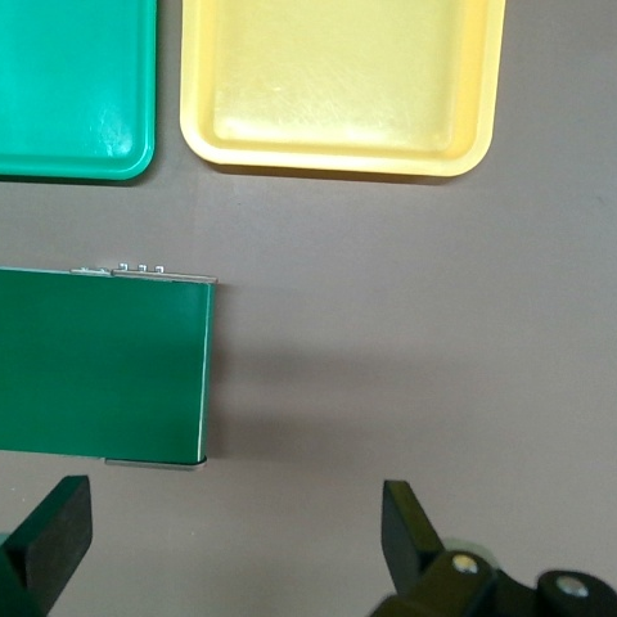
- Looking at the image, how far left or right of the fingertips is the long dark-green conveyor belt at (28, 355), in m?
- About 0.183m to the left.
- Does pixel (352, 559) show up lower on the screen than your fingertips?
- Yes.
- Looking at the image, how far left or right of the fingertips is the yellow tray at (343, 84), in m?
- About 0.075m to the right.
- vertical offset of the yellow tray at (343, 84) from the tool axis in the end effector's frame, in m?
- The gripper should go 0.227m up.
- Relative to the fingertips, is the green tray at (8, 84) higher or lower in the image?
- In the image, the green tray at (8, 84) appears higher than the fingertips.
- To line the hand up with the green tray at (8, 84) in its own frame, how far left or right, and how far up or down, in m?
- The gripper should go 0.222m to the left and 0.227m up.
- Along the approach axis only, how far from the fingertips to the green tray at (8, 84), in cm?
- Around 30.3cm to go.
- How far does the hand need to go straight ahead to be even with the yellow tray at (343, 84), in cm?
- 30.2cm.
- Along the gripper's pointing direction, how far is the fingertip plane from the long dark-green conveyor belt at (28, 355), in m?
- Around 0.234m forward.
